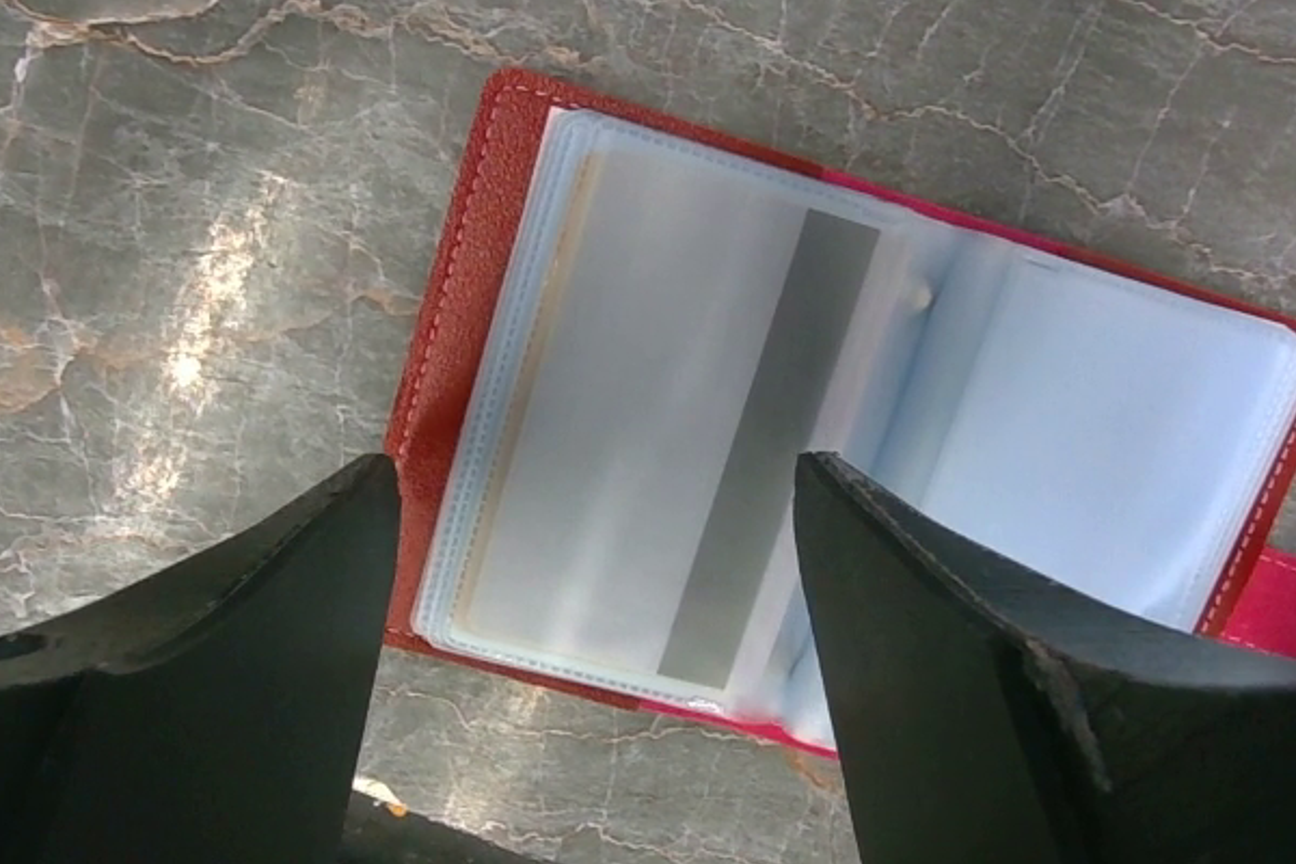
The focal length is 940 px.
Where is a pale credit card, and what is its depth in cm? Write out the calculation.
Position in the image: (646, 366)
Edge pixels: (586, 660), (738, 171)
Size in the image = sqrt((738 - 586)^2 + (660 - 171)^2) = 512 px
Real size: about 8.8 cm
Depth = focal length * real size / size in the image = 940 * 8.8 / 512 = 16.2 cm
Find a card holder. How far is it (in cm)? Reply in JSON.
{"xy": [452, 307], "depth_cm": 15.8}
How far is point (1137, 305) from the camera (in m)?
0.159
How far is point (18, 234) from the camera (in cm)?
15.7
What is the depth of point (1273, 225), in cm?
16.6
